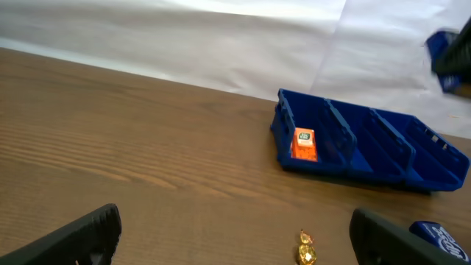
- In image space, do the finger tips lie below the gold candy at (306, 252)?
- no
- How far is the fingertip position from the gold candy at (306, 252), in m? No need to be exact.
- 0.21 m
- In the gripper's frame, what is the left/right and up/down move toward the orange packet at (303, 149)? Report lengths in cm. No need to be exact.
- 10 cm right and 12 cm down
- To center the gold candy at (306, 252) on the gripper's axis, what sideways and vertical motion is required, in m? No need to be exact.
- 0.08 m right and 0.16 m down
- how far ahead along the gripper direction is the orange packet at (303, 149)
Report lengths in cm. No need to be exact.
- 27 cm
